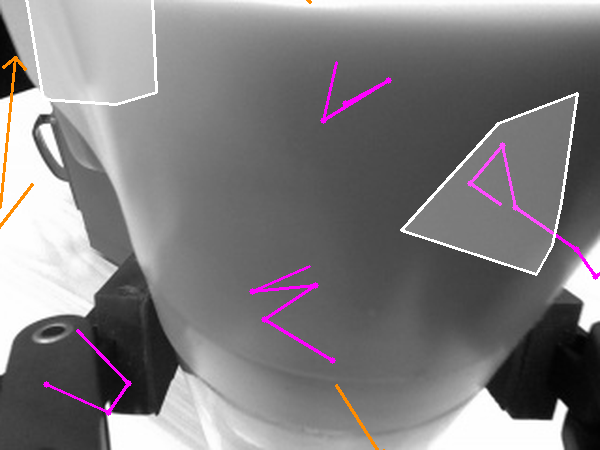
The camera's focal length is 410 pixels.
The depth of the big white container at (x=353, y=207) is four centimetres.
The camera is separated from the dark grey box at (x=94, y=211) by thirty centimetres.
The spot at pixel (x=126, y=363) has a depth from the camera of seven centimetres.
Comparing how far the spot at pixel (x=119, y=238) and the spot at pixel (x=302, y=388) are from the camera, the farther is the spot at pixel (x=119, y=238).
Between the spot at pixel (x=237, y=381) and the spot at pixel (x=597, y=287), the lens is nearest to the spot at pixel (x=237, y=381).
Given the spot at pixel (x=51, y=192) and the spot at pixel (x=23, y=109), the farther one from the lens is the spot at pixel (x=23, y=109).
